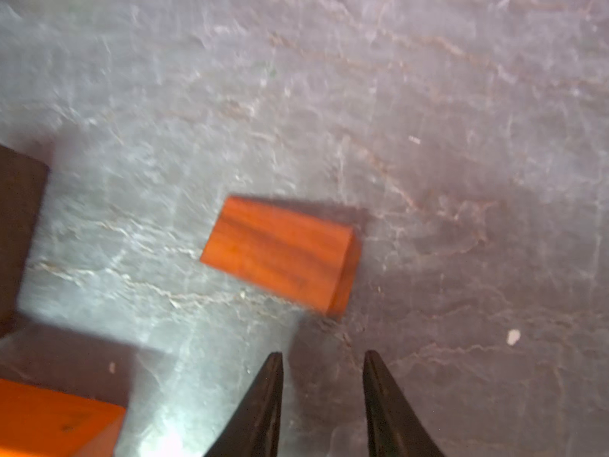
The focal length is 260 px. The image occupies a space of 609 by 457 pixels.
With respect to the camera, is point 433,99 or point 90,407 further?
point 433,99

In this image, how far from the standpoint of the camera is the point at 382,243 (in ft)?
0.39

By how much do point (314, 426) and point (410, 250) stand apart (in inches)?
3.16

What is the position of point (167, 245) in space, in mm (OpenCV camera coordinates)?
(-58, 6, 113)

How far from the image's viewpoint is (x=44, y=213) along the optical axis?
0.11m

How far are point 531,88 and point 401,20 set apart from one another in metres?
0.08

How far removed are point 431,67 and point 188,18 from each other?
128 millimetres

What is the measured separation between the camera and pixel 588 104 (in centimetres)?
13.5

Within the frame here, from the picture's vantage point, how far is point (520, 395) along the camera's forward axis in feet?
0.36

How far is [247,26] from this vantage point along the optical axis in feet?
0.43

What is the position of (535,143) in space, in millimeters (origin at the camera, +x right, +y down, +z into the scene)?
(125, -43, 129)

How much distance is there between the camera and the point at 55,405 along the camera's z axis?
0.09 meters

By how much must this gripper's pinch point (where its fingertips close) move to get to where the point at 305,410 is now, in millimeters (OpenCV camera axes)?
(-6, 20, 10)

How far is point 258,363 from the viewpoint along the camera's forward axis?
0.11 meters

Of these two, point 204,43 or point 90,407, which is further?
point 204,43

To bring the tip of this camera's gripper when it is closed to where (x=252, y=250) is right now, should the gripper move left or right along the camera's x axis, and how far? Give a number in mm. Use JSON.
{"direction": "left", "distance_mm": 27}

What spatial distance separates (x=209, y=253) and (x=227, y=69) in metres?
0.08

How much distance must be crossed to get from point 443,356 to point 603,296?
0.09 metres

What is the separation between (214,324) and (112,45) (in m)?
0.13

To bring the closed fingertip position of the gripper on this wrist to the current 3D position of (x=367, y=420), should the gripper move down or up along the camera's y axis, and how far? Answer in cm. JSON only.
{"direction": "down", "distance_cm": 2.2}

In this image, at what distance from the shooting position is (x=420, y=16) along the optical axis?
0.14 metres

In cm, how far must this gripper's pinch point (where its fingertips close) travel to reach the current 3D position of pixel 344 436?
3.3

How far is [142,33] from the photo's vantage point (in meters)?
0.13

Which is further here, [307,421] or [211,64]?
[211,64]

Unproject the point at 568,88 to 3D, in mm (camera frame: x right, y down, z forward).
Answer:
(152, -75, 136)
